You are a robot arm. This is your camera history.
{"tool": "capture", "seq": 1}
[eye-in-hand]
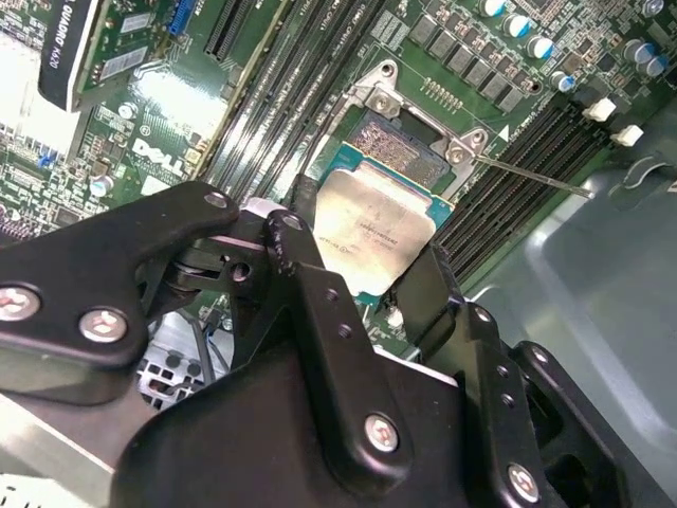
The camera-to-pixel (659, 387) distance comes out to 144 mm.
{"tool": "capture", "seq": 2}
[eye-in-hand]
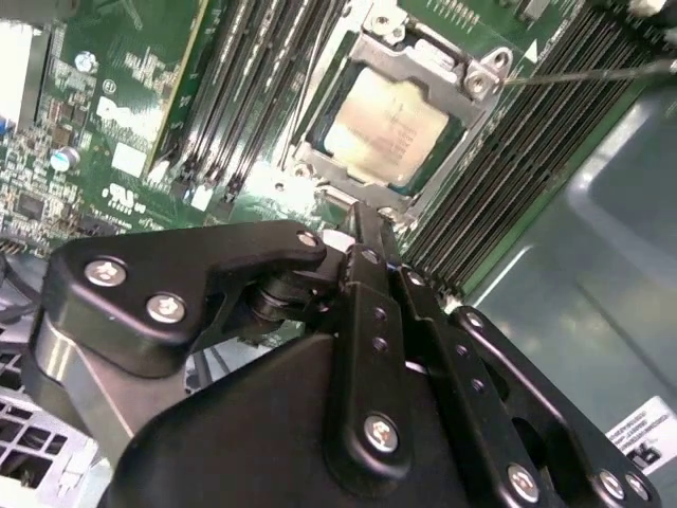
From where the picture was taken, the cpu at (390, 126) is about 179 mm away.
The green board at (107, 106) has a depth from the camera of 180 mm.
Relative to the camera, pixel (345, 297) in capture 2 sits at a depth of 98 mm.
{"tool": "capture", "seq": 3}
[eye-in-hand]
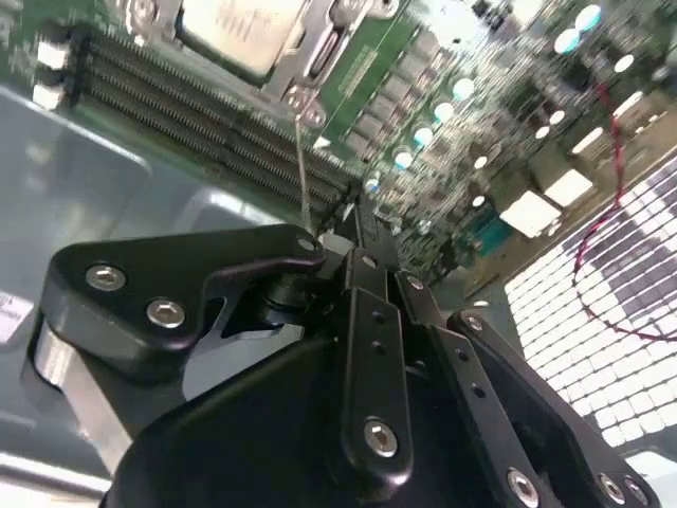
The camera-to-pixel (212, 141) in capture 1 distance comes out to 207 mm.
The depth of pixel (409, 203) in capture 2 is 201 mm.
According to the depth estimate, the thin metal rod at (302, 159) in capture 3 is 212 mm from the camera.
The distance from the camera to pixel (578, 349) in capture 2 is 160 mm.
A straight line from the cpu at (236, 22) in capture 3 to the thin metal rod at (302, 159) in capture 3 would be 68 mm long.
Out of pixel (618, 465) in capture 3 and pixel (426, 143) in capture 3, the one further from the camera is pixel (426, 143) in capture 3.
